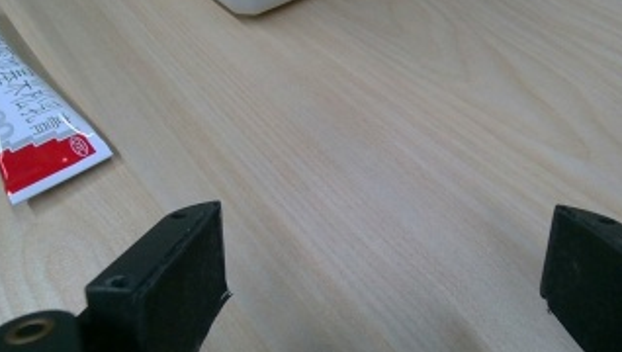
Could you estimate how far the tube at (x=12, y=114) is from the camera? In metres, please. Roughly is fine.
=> About 0.16 meters
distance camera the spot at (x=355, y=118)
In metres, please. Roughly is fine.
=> About 0.17 meters
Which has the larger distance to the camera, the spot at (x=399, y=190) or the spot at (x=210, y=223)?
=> The spot at (x=399, y=190)
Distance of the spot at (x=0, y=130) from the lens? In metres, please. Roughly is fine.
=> About 0.16 meters
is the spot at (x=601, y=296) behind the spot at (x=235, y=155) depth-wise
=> Nope
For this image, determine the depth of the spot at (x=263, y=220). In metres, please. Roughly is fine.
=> About 0.15 meters
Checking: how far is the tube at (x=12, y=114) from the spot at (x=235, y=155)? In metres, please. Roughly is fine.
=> About 0.08 meters
